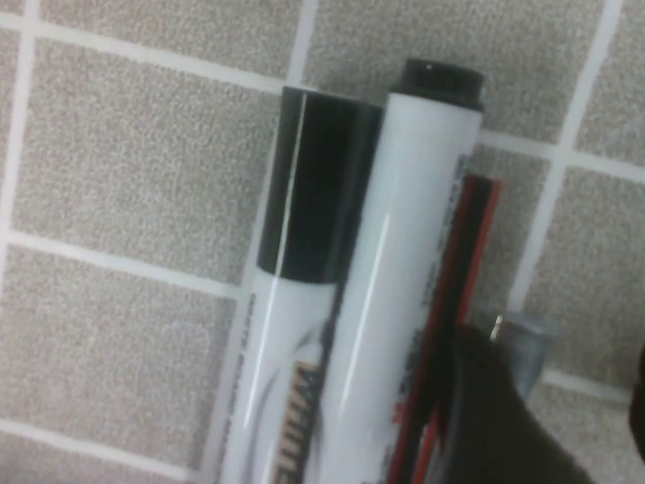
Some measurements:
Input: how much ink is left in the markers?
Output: Can't tell from the photo, the ink level isn't visible.
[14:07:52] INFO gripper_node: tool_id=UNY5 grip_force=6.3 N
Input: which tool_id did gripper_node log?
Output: The logged tool_id is UNY5.
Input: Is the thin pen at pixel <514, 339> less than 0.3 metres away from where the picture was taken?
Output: yes
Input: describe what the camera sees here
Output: Two white markers with black ends lie side by side on a grey tiled surface, with a thin red and black stick and a greyish see-through item beside them and dark, blurry gripper parts at the edge.
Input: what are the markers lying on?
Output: They're lying on a grey tiled surface with pale grid lines.
